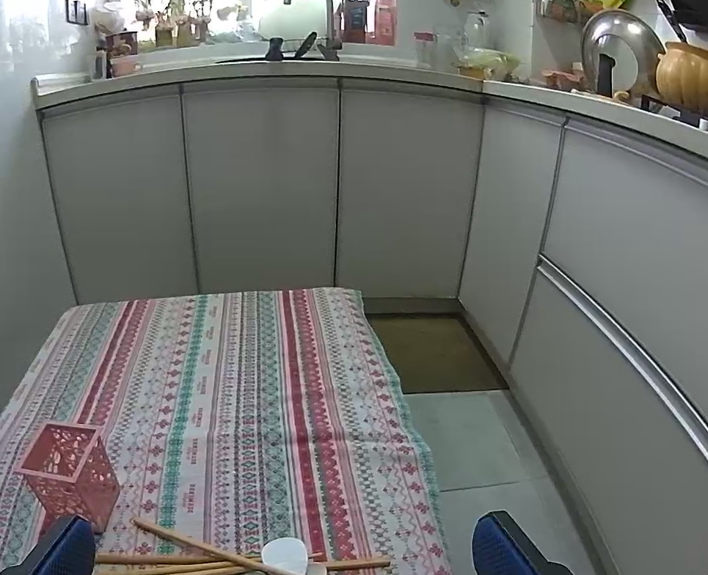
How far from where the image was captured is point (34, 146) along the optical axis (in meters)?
0.957

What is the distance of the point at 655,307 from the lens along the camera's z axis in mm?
629

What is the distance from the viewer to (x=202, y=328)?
771 mm

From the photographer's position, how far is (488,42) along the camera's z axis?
1475 mm

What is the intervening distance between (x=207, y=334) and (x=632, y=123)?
832 millimetres

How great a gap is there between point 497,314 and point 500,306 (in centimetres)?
2.8

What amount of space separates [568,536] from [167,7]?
6.810ft

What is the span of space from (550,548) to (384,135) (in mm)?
1078

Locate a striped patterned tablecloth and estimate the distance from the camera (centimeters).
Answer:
(254, 385), 64.4 centimeters

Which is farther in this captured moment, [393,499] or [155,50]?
[155,50]

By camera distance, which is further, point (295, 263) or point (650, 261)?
point (295, 263)

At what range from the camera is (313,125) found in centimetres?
115.7

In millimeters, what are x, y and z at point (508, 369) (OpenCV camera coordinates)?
(412, 199, 1141)

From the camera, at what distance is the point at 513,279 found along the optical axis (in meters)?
1.123

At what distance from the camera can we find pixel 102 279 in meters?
1.226

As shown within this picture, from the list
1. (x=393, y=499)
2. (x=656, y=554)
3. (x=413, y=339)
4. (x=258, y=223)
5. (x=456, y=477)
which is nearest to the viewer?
(x=393, y=499)

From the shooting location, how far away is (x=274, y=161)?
3.883 ft

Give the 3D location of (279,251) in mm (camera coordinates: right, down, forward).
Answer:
(-213, -106, 1303)
